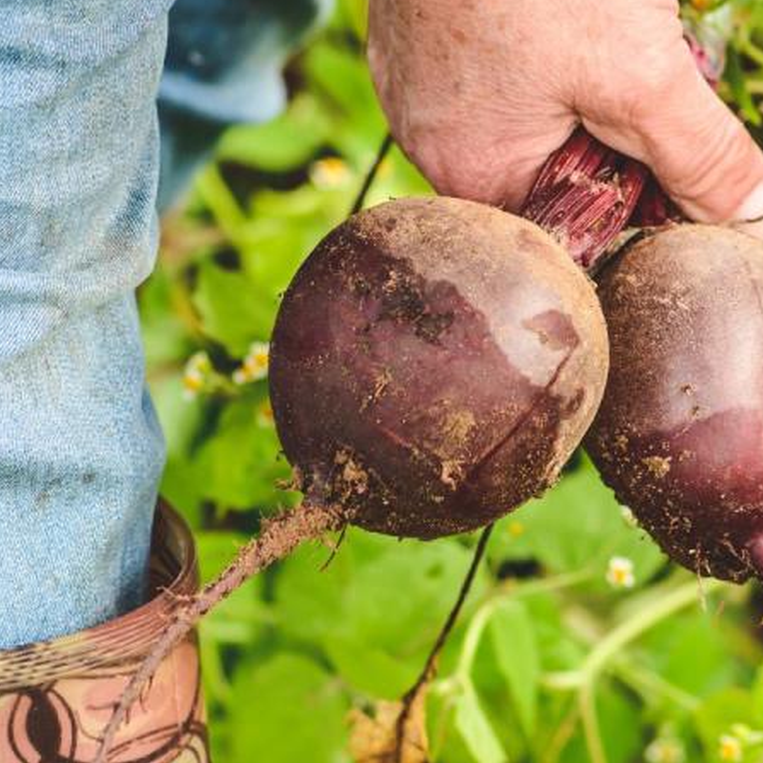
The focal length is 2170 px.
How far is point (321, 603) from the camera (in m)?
0.711
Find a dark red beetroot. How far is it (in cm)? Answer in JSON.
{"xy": [415, 391], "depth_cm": 54.3}
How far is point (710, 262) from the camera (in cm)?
58.8
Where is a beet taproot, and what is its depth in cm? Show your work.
Pixel: (722, 396)
Edge pixels: (685, 226), (757, 574)
Span in the image = √((757 − 685)² + (574 − 226)²) = 355 px
Real span ≈ 9.5 cm
Distance from the camera = focal length × real span / span in the image = 2170 × 9.5 / 355 = 58.1 cm
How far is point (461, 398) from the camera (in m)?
0.542
